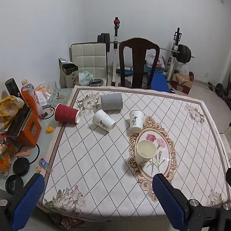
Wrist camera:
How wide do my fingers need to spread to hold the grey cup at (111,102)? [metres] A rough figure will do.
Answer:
0.10
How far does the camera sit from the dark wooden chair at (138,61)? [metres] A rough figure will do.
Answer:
1.16
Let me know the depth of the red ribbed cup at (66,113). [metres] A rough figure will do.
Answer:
0.60
